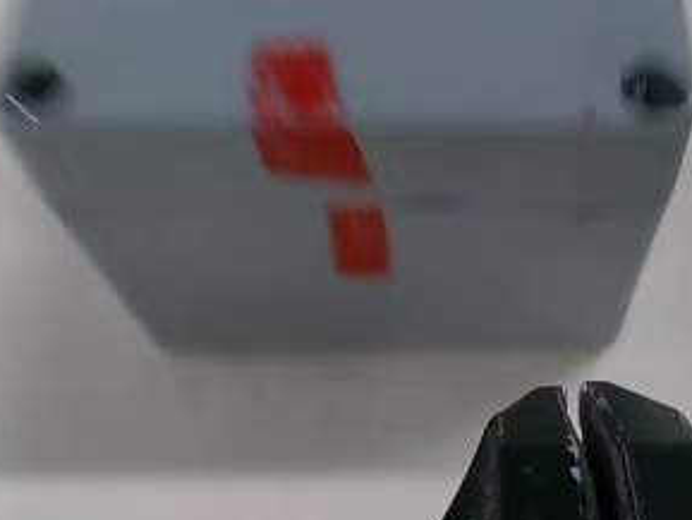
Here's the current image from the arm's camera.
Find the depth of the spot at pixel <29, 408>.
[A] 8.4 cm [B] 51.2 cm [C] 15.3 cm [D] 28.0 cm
C
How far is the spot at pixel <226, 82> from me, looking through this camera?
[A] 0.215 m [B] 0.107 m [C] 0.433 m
B
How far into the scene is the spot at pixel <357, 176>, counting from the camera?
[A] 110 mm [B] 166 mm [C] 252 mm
A
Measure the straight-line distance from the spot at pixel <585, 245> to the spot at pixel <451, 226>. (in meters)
0.018 m.
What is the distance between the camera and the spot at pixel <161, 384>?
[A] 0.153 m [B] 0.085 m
A
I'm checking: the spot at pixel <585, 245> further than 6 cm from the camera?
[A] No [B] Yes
B
